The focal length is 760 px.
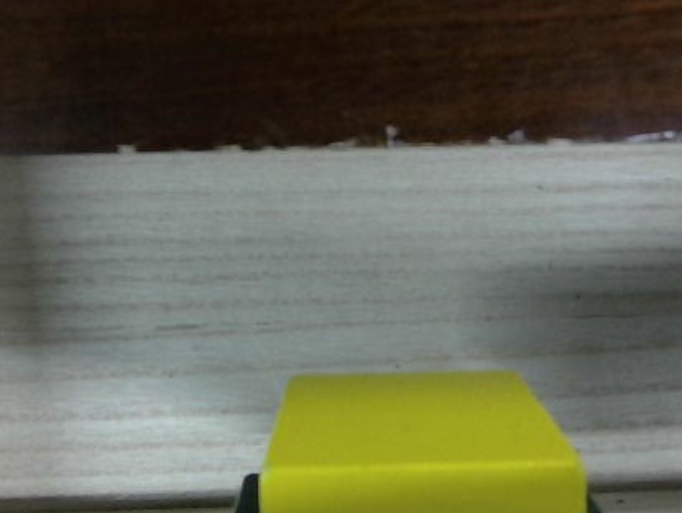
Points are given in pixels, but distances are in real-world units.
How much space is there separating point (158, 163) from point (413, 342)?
91mm

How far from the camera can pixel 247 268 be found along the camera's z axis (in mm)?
224

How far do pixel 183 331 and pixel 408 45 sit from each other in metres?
0.129

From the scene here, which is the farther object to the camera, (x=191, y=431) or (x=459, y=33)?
(x=191, y=431)

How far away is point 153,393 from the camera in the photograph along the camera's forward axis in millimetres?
230

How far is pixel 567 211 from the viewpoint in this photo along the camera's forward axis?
0.221m

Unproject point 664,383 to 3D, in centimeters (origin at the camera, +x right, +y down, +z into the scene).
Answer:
(9.7, 3.8, 22.8)

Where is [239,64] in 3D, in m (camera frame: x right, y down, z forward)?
(-0.017, -0.033, 0.129)

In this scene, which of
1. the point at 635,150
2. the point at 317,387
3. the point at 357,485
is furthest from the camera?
the point at 635,150

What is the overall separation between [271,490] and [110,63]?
0.075 meters

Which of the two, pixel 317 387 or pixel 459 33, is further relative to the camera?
pixel 317 387

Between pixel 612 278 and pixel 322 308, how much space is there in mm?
86

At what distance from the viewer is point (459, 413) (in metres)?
0.135

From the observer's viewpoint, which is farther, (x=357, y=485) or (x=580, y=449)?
(x=580, y=449)

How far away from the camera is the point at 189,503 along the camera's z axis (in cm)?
23.5

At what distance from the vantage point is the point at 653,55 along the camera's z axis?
128 mm

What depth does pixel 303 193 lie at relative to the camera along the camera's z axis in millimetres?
221

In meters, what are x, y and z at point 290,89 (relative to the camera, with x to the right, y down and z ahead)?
(-0.009, -0.028, 0.129)

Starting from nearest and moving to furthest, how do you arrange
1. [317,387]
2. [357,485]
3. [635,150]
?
[357,485] → [317,387] → [635,150]

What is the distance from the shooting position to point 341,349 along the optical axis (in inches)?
8.95

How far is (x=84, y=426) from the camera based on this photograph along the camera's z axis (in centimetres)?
23.2

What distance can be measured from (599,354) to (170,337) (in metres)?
0.128
